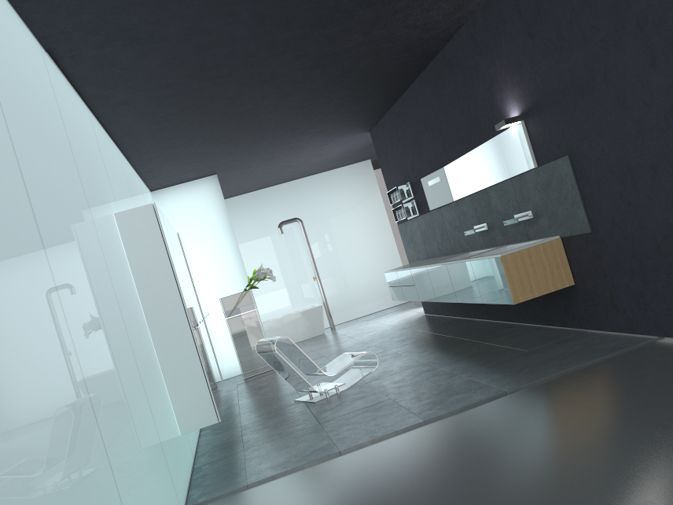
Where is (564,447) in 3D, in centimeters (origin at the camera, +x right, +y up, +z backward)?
(143, -122, -431)

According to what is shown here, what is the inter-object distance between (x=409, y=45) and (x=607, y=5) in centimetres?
322

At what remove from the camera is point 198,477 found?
641 cm

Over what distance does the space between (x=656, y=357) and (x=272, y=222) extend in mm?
12462

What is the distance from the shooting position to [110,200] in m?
6.85

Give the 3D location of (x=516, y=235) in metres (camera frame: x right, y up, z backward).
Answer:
(2.23, 0.21, -8.52)

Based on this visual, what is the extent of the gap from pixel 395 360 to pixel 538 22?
15.6 feet

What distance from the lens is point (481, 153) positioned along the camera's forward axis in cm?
880

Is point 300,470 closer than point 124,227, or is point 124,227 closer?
point 300,470

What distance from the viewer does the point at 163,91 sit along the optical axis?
24.7 feet

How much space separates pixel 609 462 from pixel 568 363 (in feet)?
8.32

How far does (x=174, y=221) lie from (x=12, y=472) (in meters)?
11.2

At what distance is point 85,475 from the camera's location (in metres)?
3.07

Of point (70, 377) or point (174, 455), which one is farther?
point (174, 455)

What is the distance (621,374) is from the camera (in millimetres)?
5511

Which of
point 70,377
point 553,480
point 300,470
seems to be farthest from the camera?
point 300,470

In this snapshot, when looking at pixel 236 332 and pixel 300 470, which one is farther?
pixel 236 332

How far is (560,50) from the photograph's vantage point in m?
6.46

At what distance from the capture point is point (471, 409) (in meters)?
5.88

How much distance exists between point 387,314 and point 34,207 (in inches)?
511

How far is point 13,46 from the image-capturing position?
441 cm

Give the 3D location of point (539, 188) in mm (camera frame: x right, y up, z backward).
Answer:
(2238, 705, -7599)

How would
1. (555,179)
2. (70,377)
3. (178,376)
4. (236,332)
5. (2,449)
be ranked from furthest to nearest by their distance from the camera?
(236,332) > (555,179) > (178,376) > (70,377) > (2,449)
